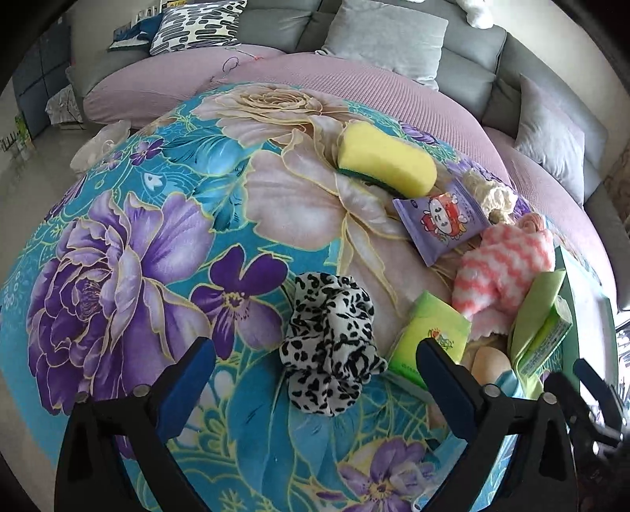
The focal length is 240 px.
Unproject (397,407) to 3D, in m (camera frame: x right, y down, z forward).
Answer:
(0.053, 0.085, 0.128)

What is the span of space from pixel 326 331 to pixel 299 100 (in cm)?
33.3

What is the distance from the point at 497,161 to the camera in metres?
0.386

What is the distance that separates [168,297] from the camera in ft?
0.450

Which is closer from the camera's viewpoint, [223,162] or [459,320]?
[459,320]

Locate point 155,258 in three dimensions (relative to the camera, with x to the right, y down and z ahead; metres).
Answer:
(-0.114, -0.009, 0.147)

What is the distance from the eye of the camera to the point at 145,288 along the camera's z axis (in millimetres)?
135

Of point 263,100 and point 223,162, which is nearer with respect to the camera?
point 223,162

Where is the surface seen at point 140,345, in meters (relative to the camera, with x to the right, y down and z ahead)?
(-0.109, 0.047, 0.118)

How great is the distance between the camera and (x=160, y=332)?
12.6 cm

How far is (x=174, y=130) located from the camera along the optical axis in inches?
8.50

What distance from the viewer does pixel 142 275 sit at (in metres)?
0.139

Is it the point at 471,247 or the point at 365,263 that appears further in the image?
the point at 471,247

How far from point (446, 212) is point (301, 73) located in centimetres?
45.7

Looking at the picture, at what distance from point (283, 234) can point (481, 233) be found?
0.623 ft

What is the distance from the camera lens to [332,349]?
102mm

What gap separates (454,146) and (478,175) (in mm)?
172

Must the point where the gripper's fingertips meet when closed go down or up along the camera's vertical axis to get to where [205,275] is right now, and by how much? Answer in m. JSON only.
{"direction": "up", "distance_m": 0.032}

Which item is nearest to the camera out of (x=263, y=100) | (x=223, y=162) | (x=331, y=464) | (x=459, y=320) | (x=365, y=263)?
(x=331, y=464)

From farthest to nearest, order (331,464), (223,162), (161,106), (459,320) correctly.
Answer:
(161,106), (223,162), (459,320), (331,464)

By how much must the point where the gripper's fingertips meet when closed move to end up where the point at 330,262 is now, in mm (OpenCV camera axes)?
(12, -41, 41)

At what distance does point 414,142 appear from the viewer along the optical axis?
0.287 metres

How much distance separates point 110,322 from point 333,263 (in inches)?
6.50

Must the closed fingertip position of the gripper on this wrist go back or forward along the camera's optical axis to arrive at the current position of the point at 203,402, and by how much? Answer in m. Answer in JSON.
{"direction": "back", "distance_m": 0.019}

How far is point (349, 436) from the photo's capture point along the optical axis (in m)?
0.116

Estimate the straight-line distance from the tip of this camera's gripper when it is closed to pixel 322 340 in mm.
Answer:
20

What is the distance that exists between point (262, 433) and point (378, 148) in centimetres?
24.1
